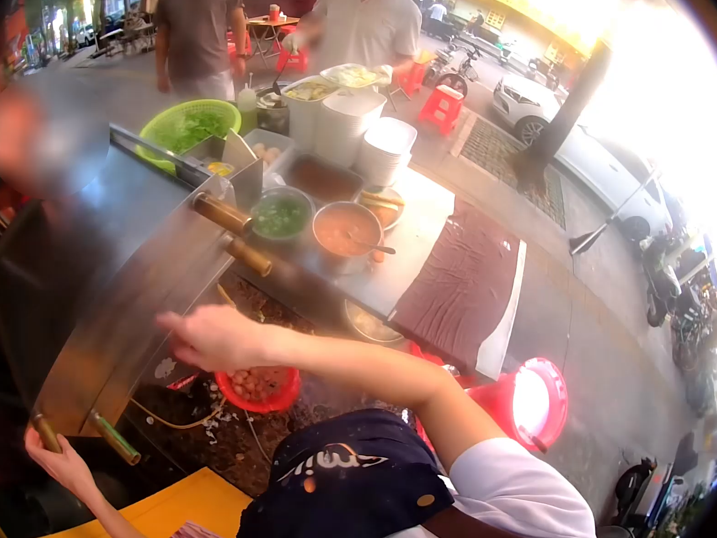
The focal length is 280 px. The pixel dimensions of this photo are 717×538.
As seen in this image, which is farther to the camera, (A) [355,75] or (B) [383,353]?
(A) [355,75]

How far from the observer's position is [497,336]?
77.3cm

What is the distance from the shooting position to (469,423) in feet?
0.80

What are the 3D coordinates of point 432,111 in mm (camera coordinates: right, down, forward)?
(984, -2047, 3179)

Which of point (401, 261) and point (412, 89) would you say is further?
point (412, 89)

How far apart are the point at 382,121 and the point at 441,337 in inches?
27.28

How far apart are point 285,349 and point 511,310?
2.683 feet

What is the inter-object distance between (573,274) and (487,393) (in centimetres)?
244.9

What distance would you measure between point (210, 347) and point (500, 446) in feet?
0.96

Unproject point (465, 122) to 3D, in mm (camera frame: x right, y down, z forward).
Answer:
(1594, -2137, 3520)

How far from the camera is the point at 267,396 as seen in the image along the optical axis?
43.82 inches

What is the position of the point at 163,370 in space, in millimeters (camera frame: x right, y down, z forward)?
(-623, 324, 703)

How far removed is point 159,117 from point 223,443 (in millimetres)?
1438

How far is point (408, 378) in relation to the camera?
29.2cm

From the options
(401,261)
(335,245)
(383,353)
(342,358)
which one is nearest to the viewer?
(342,358)

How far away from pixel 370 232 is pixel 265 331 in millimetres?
513

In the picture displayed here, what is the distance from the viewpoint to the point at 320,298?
42.47 inches

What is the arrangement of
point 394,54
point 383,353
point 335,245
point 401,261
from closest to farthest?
point 383,353
point 335,245
point 401,261
point 394,54

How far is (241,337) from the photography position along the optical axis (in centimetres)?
25.3

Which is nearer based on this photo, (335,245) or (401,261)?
(335,245)

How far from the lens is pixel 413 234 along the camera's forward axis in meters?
0.89

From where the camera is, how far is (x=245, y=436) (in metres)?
1.14

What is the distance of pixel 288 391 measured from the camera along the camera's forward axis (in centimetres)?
102.1
